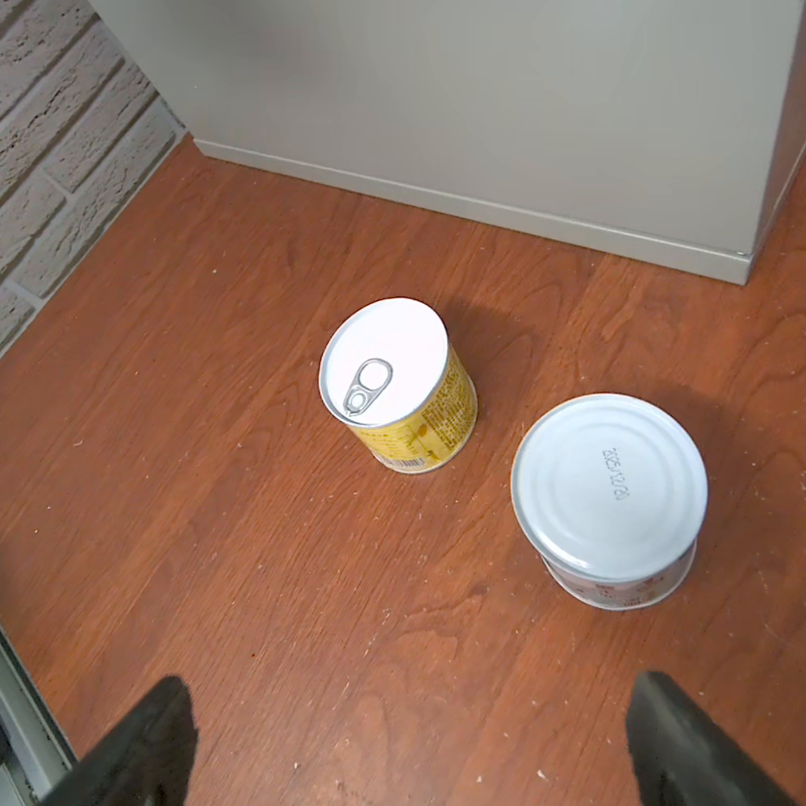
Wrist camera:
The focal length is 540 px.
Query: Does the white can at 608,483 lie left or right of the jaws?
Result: Going by the photo, right.
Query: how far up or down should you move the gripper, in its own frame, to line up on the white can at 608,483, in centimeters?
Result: The gripper should go 4.3 centimetres down.
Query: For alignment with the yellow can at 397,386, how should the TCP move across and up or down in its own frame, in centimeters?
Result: You'd move 0.3 centimetres left and 3.7 centimetres down.
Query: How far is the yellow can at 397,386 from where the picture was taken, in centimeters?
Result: Close to 28.4 centimetres.
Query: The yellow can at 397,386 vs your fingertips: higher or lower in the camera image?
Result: In the camera image, the yellow can at 397,386 appears higher than the fingertips.
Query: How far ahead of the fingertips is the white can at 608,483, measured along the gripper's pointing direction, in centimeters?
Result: 12.1 centimetres forward.
